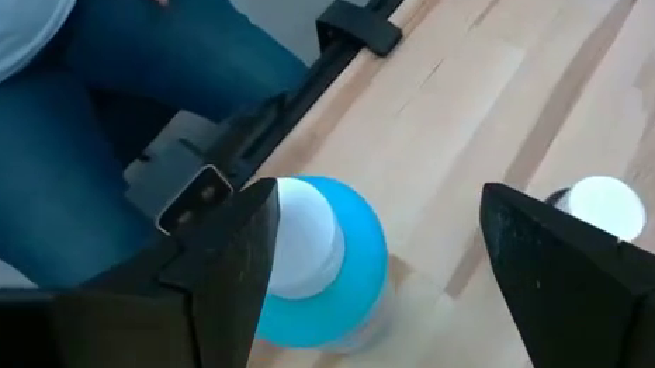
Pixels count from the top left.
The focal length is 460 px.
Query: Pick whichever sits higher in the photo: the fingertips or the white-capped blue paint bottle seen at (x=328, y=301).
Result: The fingertips
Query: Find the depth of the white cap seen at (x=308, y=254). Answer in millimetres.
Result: 119 millimetres
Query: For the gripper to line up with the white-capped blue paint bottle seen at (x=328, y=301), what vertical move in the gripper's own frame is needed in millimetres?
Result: 38 millimetres down
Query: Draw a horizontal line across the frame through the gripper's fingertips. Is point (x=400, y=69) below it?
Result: No
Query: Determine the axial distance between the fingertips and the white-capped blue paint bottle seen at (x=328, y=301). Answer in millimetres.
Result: 9 millimetres
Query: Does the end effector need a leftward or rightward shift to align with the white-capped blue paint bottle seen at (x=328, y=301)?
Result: Left
